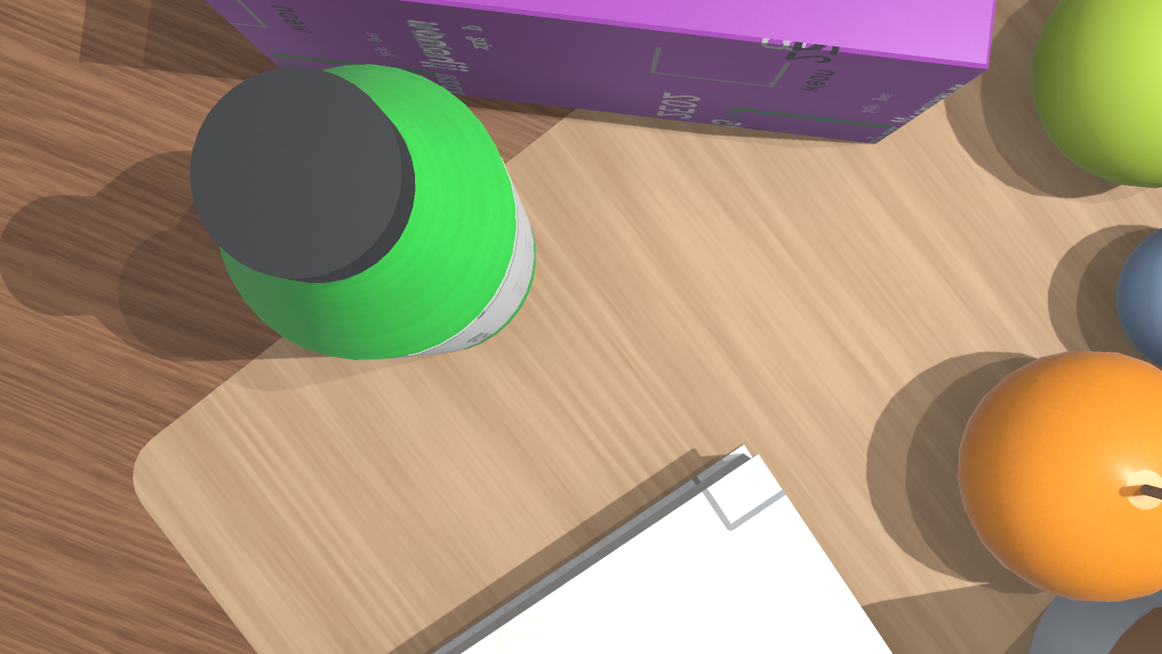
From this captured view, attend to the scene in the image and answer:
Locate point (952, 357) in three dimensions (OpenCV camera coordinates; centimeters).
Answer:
(10.6, 0.9, 32.1)

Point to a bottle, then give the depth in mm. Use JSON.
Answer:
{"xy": [363, 208], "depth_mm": 160}

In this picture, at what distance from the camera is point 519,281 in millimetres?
270

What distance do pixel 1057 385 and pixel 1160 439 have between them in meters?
0.026

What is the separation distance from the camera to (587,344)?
1.053ft

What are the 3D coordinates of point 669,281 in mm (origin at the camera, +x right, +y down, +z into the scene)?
(25, -13, 321)

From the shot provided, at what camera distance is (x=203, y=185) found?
16.0cm

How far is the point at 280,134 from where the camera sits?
0.524 ft

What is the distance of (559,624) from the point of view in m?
0.293

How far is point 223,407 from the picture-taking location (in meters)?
0.321

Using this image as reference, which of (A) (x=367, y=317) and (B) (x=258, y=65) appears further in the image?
(B) (x=258, y=65)

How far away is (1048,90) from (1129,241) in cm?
6.0

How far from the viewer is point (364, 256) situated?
16.1cm

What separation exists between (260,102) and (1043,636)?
0.855ft

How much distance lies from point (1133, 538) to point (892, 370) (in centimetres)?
8.0

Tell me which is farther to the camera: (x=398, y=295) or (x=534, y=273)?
(x=534, y=273)

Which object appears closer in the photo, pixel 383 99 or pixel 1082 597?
pixel 383 99

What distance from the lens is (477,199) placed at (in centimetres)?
19.7
